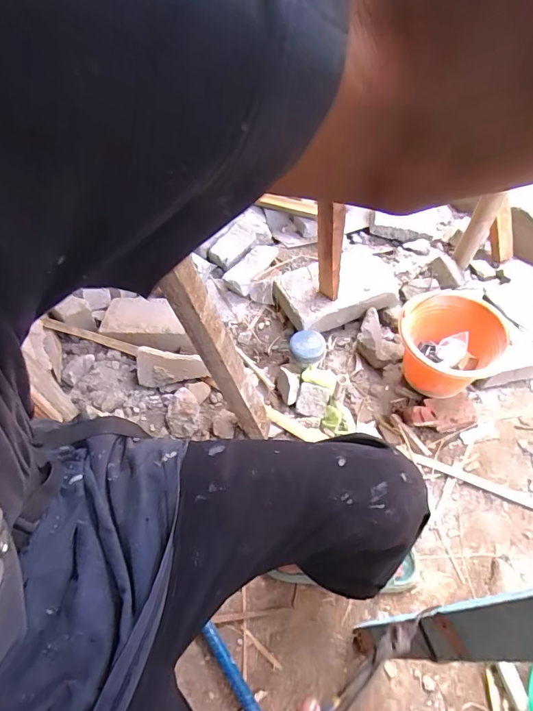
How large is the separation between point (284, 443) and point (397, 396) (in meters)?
0.721

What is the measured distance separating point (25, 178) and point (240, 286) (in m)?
1.066

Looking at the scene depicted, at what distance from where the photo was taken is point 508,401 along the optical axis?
1078mm

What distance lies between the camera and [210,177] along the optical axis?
150 mm

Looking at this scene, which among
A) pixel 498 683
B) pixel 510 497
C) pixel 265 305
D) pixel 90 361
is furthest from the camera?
pixel 265 305

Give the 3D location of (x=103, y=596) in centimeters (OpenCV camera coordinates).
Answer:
(-16.1, 23.9, 40.8)

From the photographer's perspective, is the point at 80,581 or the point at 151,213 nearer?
the point at 151,213

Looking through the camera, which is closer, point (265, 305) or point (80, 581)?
point (80, 581)

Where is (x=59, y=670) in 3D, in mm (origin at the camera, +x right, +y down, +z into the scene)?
(-190, 291, 380)

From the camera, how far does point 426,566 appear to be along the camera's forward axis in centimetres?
82.2

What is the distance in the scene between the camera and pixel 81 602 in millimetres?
404

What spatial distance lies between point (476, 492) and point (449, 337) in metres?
0.372

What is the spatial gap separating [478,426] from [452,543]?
0.315m

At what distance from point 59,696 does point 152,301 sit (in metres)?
0.923

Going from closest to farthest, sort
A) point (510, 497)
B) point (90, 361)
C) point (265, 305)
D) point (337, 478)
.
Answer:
point (337, 478) → point (510, 497) → point (90, 361) → point (265, 305)

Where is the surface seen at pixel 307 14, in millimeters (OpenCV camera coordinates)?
(13, -103, 125)

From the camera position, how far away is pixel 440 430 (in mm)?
1023

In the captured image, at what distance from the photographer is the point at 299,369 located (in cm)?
108.2

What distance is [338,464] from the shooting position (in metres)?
0.393

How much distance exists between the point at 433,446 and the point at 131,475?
786 mm

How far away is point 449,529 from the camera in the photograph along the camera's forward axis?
2.838 feet

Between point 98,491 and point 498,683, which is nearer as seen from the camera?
point 98,491

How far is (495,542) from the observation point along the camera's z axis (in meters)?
0.848
